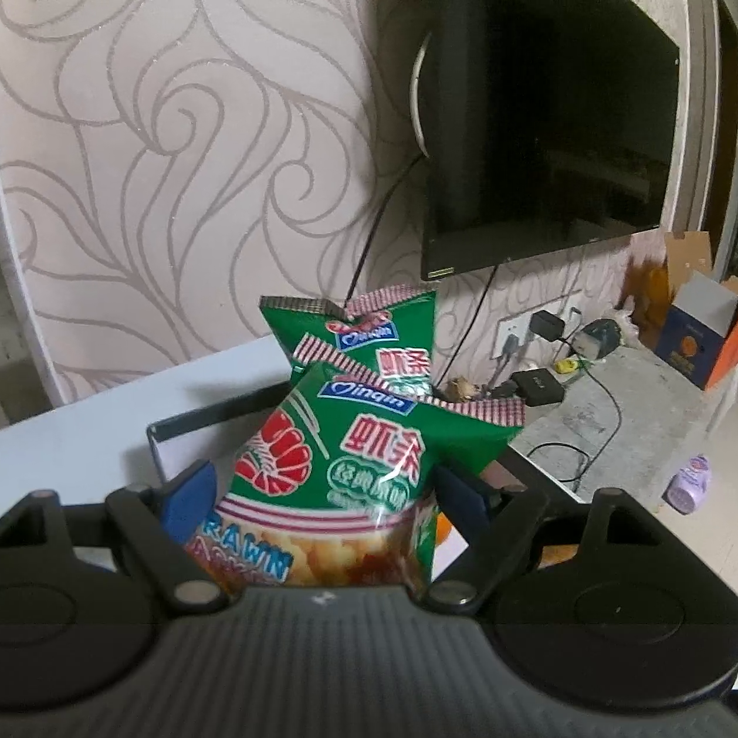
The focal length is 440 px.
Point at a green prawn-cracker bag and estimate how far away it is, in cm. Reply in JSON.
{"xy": [382, 329], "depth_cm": 23.6}
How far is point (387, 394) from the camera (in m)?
0.146
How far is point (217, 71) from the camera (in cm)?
35.5
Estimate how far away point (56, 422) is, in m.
0.300
